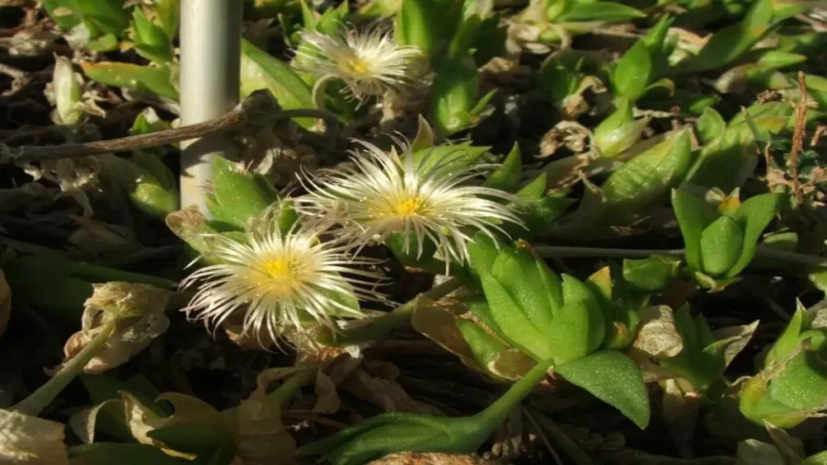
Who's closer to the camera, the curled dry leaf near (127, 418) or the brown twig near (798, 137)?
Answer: curled dry leaf
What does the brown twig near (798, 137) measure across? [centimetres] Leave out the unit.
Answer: 0.2
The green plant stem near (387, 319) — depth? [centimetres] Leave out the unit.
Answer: 22.6
